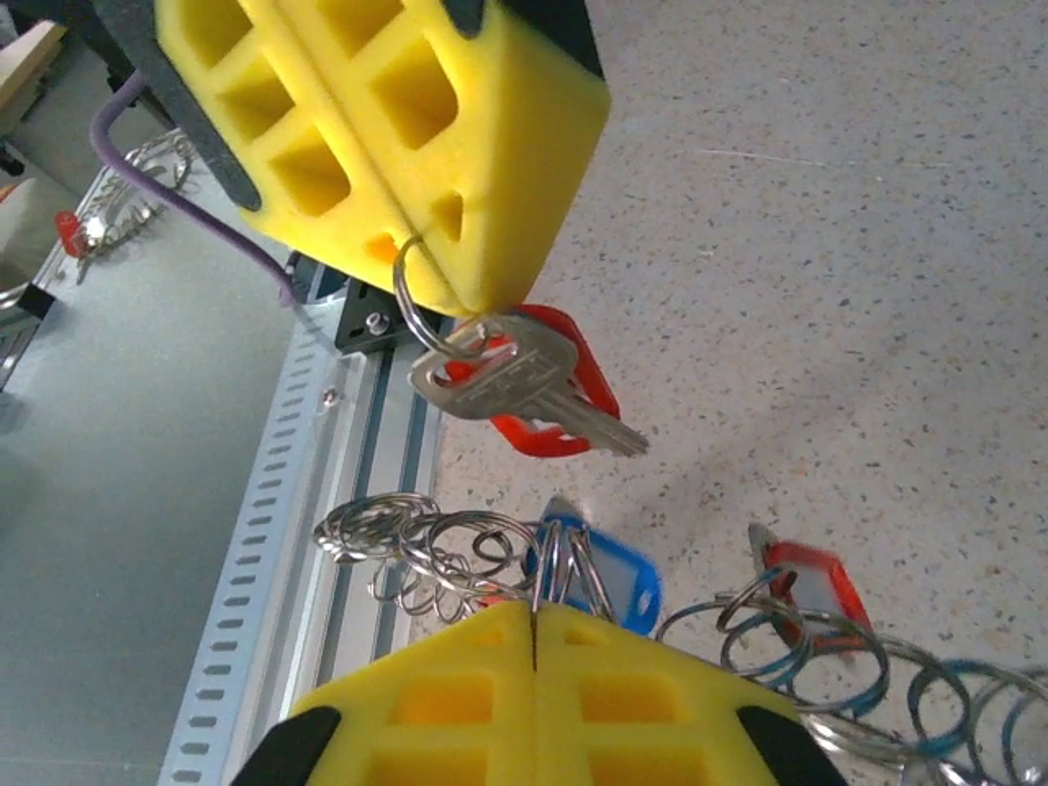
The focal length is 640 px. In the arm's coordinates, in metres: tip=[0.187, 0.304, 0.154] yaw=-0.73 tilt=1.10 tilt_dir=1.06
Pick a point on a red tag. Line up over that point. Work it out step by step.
Red tag: pixel (811, 587)
Going straight down, the gripper lands at: (721, 741)
Offset right in the picture ≈ 0.037 m
Offset up in the picture ≈ 0.044 m
Picture right, in the arm's axes = (cos(yaw), sin(yaw)) = (cos(-0.73), sin(-0.73)) = (0.745, -0.667)
Picture up, in the arm's axes = (-sin(yaw), cos(yaw)) = (0.667, 0.745)
Move = offset right * picture right + offset up * picture up = 0.037 * (0.745, -0.667) + 0.044 * (0.667, 0.745) = (0.057, 0.008) m
New position = tip + move = (0.187, 0.304) + (0.057, 0.008) = (0.244, 0.312) m
Length of the move = sqrt(0.057^2 + 0.008^2) = 0.058 m
Lined up before moving (within 0.02 m)? 0.058 >= 0.02, so no
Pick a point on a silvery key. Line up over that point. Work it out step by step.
Silvery key: pixel (524, 380)
Going straight down, the gripper lands at: (721, 741)
Offset right in the picture ≈ 0.005 m (measured in the arm's xy plane; from this camera angle, the point appears left of the landing spot)
Offset up in the picture ≈ 0.033 m
Picture right, in the arm's axes = (cos(yaw), sin(yaw)) = (cos(-0.73), sin(-0.73)) = (0.745, -0.667)
Picture up, in the arm's axes = (-sin(yaw), cos(yaw)) = (0.667, 0.745)
Move = offset right * picture right + offset up * picture up = 0.005 * (0.745, -0.667) + 0.033 * (0.667, 0.745) = (0.026, 0.021) m
New position = tip + move = (0.187, 0.304) + (0.026, 0.021) = (0.213, 0.325) m
Length of the move = sqrt(0.026^2 + 0.021^2) = 0.033 m
Lined up before moving (within 0.02 m)? 0.033 >= 0.02, so no
